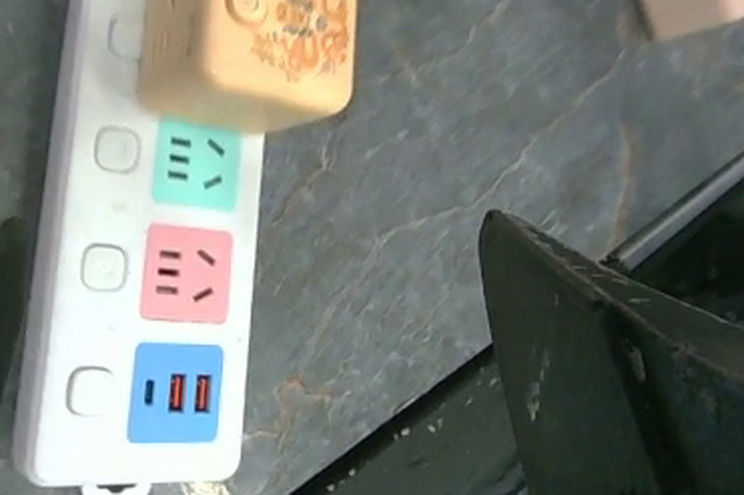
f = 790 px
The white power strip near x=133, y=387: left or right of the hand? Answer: The white power strip near x=133, y=387? left.
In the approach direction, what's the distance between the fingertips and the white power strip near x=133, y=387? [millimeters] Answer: Roughly 26 millimeters ahead of the tips.
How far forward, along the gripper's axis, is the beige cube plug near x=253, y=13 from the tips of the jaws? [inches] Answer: About 4.1 inches along the axis.
